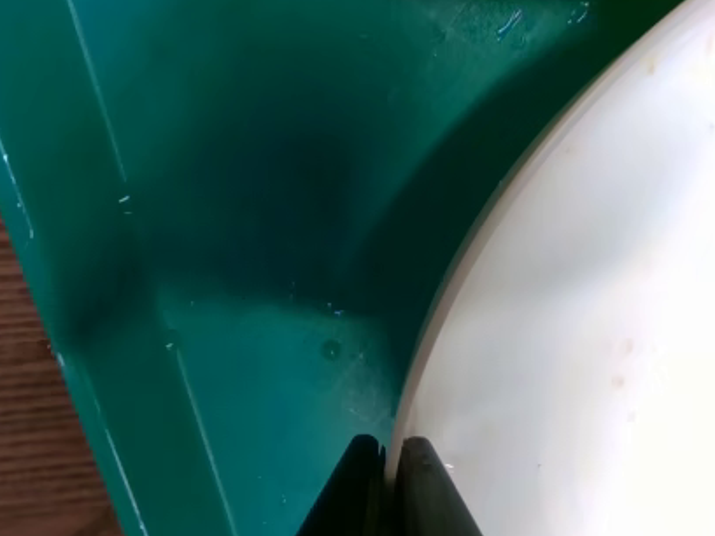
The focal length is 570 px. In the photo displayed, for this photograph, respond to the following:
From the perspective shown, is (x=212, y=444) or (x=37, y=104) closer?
(x=37, y=104)

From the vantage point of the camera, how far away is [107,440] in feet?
0.38

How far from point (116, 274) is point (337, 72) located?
0.188 ft

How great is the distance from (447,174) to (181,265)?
2.22 inches

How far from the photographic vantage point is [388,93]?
0.350ft

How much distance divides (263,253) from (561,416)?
0.229 ft

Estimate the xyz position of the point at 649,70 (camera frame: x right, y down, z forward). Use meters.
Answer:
(0.051, -0.035, 0.097)

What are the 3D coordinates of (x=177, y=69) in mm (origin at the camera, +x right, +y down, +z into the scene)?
(-33, -36, 105)

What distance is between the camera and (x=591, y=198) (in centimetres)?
10.4

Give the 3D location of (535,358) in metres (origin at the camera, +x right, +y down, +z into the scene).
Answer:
(0.035, 0.018, 0.111)

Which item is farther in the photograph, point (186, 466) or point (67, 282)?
point (186, 466)

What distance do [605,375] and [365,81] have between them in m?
0.08

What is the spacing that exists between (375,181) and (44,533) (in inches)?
4.60

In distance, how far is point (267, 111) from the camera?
108mm

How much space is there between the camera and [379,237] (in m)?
0.12

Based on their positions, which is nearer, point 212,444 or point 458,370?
point 458,370

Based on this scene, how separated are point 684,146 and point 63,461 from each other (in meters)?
0.15

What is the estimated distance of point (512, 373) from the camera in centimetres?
11.1

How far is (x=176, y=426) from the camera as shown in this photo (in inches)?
4.94

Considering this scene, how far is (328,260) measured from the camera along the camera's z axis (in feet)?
0.38

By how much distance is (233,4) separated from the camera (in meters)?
0.10
